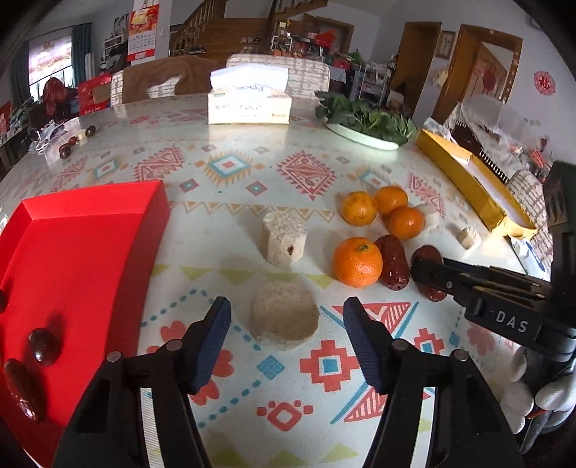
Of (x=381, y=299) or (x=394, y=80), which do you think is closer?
(x=381, y=299)

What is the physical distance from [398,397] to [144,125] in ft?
1.603

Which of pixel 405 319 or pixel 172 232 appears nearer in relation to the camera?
pixel 405 319

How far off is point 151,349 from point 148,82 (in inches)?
36.64

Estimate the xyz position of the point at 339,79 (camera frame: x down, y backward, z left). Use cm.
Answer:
(-205.0, -216.5, -65.1)

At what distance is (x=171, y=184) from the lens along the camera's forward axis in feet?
0.672

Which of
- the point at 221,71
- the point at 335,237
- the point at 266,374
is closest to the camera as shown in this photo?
the point at 266,374

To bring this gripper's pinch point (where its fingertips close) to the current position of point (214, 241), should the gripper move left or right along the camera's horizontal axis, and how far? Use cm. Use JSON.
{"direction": "left", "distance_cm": 5.6}

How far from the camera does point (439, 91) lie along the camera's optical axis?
174.1 cm

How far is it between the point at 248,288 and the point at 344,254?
0.222 ft

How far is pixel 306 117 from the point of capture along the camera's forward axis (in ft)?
1.314

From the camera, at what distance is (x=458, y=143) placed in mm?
1207

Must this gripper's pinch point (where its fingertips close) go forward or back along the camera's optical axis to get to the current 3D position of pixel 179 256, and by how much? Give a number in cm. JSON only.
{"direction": "forward", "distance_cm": 2.1}

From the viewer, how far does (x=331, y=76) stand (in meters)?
2.137

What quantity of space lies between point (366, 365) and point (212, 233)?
0.473 feet

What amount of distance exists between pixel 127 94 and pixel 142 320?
938 mm

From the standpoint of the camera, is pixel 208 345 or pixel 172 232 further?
pixel 172 232

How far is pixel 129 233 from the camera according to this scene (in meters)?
0.153

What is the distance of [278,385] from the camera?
10.6 centimetres

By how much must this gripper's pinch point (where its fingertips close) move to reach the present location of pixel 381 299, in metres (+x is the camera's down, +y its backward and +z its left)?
(0.008, -0.021, -0.071)

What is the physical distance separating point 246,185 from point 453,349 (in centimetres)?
24.6

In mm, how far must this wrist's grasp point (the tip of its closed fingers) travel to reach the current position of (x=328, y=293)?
35

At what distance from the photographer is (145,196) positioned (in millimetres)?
157

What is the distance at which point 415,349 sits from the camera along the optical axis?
68mm

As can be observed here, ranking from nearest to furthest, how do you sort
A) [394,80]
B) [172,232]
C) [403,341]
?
[403,341] → [172,232] → [394,80]

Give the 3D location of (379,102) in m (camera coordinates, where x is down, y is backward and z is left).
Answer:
(-2.417, -3.027, -1.600)

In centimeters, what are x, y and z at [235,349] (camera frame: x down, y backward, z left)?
(6.2, -11.6, 3.0)
